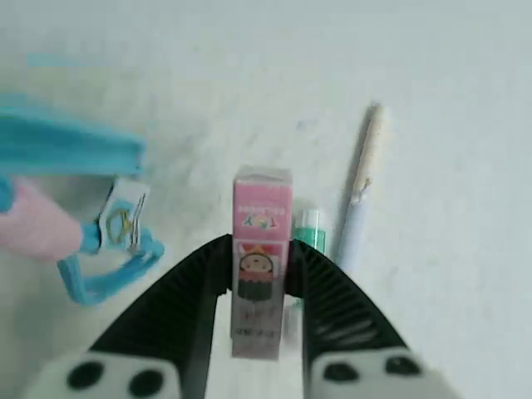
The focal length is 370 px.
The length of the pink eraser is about 3 inches.
